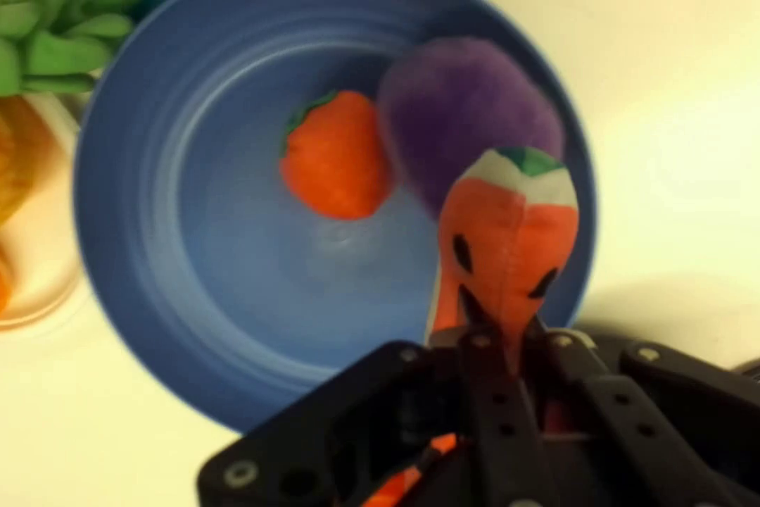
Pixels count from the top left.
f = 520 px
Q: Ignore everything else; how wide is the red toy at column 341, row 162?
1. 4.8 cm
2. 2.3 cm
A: 1.
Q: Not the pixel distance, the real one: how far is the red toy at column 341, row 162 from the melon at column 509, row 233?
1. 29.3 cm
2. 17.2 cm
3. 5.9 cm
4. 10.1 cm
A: 4.
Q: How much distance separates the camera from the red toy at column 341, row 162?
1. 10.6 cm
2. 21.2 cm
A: 2.
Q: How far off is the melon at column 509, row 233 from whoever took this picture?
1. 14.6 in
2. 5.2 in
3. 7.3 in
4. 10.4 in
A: 2.
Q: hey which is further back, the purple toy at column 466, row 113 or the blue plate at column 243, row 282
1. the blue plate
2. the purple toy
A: 1.
